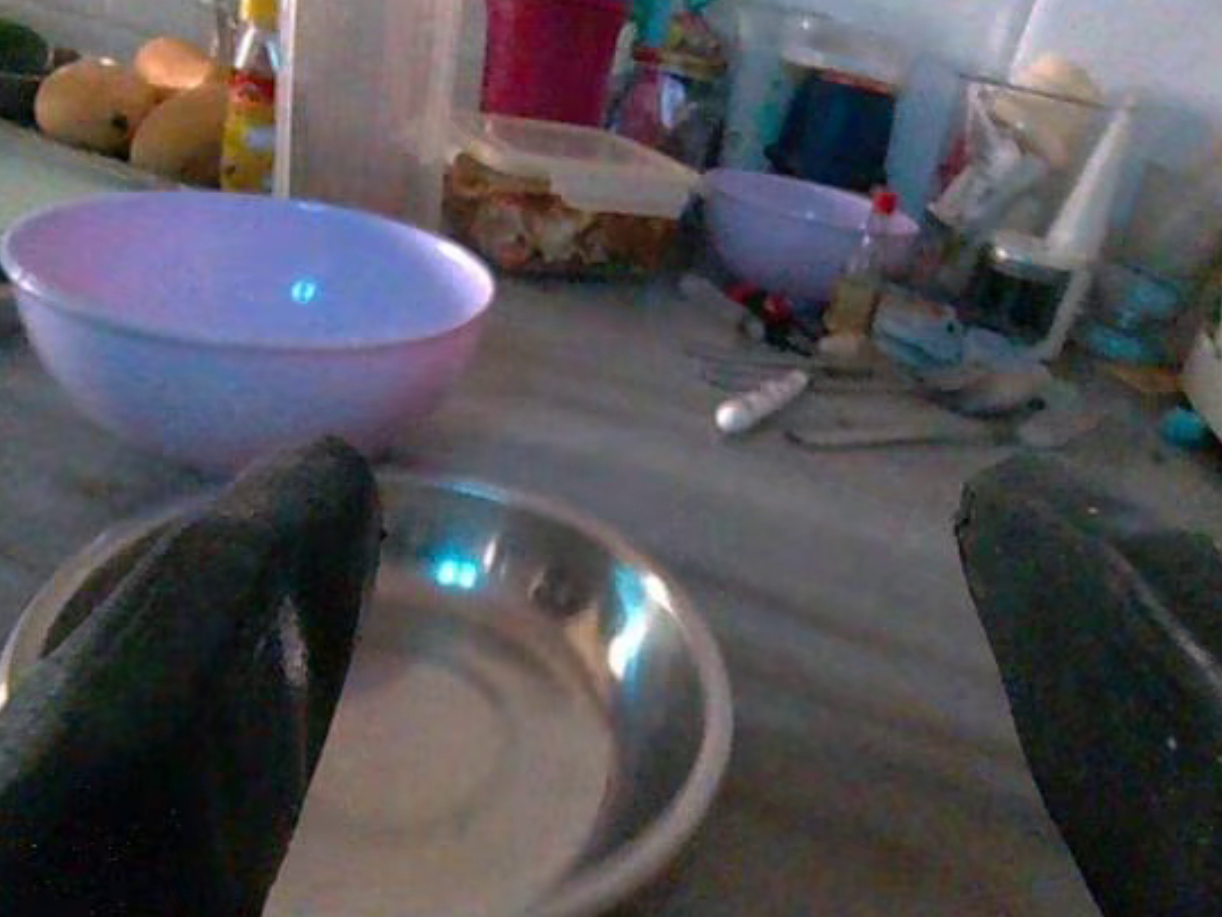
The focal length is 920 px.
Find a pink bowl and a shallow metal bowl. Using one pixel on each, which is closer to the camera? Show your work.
Pink bowl: at (374, 311), depth ≈ 35.6 cm
Shallow metal bowl: at (523, 757), depth ≈ 20.3 cm
Depths: 20.3 < 35.6
Closer to the camera: shallow metal bowl
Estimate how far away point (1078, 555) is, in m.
0.076
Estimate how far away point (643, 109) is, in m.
0.706
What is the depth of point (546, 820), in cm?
18.8
